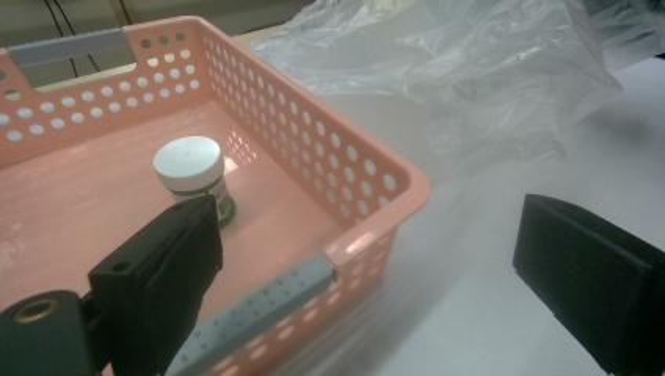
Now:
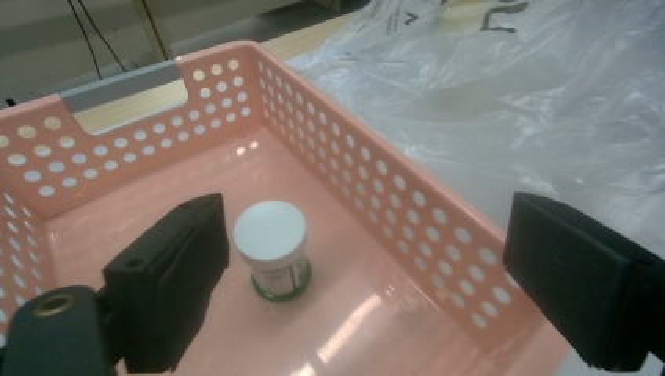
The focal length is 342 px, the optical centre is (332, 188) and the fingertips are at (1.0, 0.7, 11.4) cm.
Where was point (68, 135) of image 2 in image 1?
[14, 89]
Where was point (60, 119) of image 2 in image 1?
[6, 73]
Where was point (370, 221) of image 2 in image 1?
[294, 168]
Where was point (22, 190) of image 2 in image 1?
out of view
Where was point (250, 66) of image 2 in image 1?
[196, 40]
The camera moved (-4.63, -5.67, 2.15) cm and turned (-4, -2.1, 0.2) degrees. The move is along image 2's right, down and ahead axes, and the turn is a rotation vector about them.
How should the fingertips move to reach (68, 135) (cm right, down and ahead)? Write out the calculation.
In image 1: (14, 89)
Lens distortion: small
Without the rotation = (14, 89) rotated by (4, 2.1, -0.2) degrees = (30, 67)
Shift in y = 67 - 135 = -68 px
Pixels from centre = 67 - 188 = -121 px
Depth = (focal length * move down - pixels from centre * move ahead) / shift = (342 * (-5.67) - (-121) * 2.15) / (-68) = (-1939.14 - (-260.15)) / (-68) = -1678.99 / (-68) = 24.7 cm
Right of the camera: about -19.4 cm
Down from the camera: about -3.9 cm
From the fingertips = (right, down, depth) - fingertips = (-19.4, -3.9, 24.7) - (1.0, 0.7, 11.4) = (-20.4, -4.6, 13.3) cm
Between the fingers? no
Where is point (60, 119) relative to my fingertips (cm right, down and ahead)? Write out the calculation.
In image 1: (6, 73)
Lens distortion: small
Without the rotation = (6, 73) rotated by (4, 2.1, -0.2) degrees = (21, 51)
Shift in y = 51 - 119 = -68 px
Pixels from centre = 51 - 188 = -137 px
Depth = (focal length * move down - pixels from centre * move ahead) / shift = (342 * (-5.67) - (-137) * 2.15) / (-68) = (-1939.14 - (-294.55)) / (-68) = -1644.59 / (-68) = 24.2 cm
Right of the camera: about -19.6 cm
Down from the camera: about -4.9 cm
From the fingertips = (right, down, depth) - fingertips = (-19.6, -4.9, 24.2) - (1.0, 0.7, 11.4) = (-20.6, -5.6, 12.8) cm
Between the fingers? no
